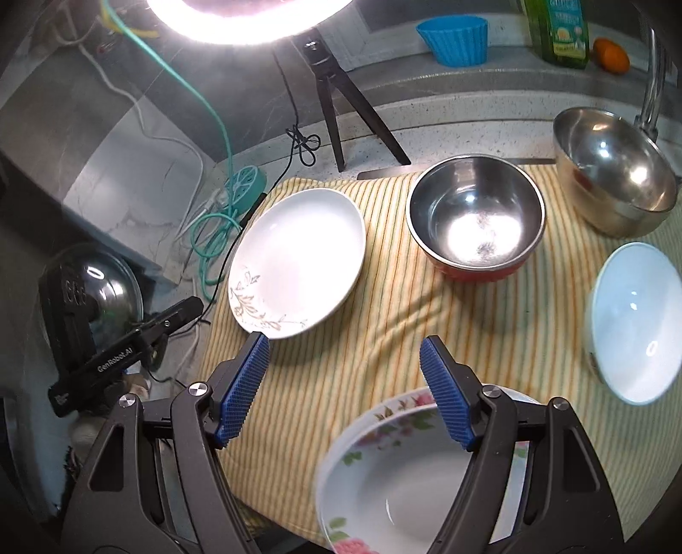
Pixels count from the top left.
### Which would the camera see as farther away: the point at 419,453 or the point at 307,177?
point at 307,177

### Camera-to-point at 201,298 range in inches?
16.7

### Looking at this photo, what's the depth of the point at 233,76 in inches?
13.3

